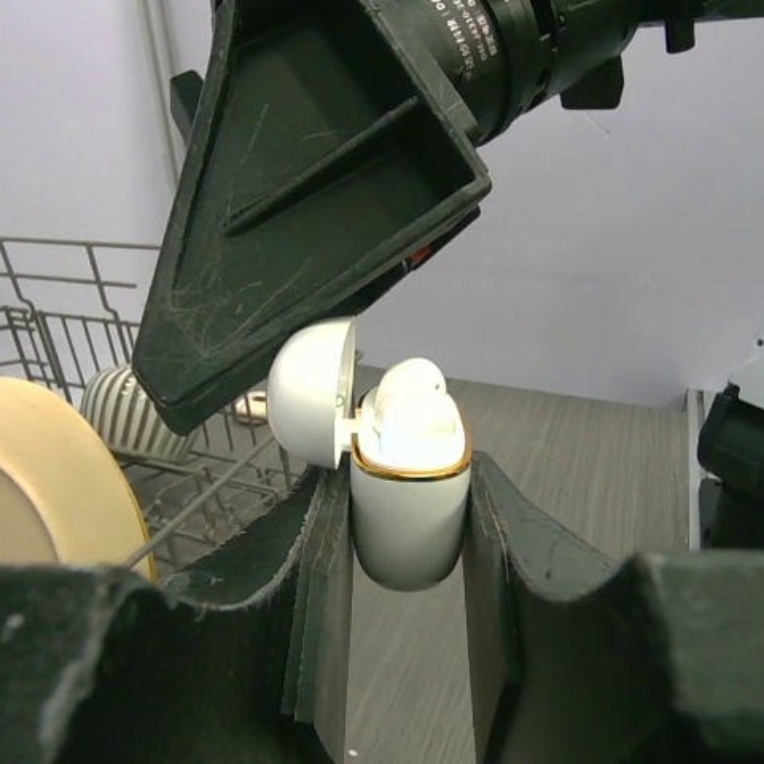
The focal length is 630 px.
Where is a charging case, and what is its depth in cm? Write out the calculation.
Position in the image: (406, 438)
Endpoints: (307, 328), (458, 554)
Span in pixels = √((458 − 307)² + (554 − 328)²) = 272 px
Real span ≈ 5.1 cm
Distance from the camera = focal length × real span / span in pixels = 630 × 5.1 / 272 = 11.8 cm
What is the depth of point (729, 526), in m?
0.49
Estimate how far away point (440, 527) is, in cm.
11.2
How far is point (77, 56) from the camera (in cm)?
72.3
